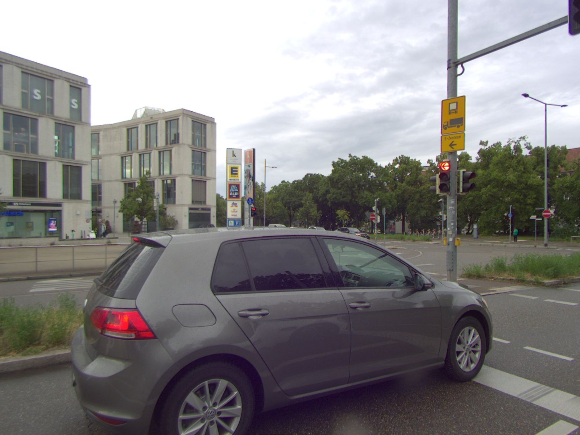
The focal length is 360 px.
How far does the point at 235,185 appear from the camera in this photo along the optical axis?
39.3 metres

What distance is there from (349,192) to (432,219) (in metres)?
18.4

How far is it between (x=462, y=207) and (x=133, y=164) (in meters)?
54.1

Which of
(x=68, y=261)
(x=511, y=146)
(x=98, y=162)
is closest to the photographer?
(x=68, y=261)

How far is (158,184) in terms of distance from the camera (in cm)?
4977

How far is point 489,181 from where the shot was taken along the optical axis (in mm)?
50013

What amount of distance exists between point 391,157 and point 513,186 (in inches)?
1128

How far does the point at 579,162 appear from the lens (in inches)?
1673

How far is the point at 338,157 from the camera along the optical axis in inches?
2524

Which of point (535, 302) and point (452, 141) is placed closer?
point (535, 302)

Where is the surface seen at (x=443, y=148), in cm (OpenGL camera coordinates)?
(411, 179, -973)

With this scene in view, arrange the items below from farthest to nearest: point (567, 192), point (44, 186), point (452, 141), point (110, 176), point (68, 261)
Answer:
point (110, 176) → point (567, 192) → point (44, 186) → point (68, 261) → point (452, 141)

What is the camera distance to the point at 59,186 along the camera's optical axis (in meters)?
35.1

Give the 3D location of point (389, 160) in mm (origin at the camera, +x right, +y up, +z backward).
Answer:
(20445, 11238, -74194)

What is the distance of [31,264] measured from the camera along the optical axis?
13493mm

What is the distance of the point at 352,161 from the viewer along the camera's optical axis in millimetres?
62063

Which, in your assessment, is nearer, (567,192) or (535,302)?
(535,302)

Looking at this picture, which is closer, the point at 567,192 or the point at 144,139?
the point at 567,192

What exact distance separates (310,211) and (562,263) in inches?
1849

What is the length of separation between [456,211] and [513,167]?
30.5ft

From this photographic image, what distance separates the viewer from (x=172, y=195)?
161 ft

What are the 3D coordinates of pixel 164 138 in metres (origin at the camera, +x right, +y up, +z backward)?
(-17.60, 10.64, -49.44)

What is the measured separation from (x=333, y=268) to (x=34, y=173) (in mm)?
39187
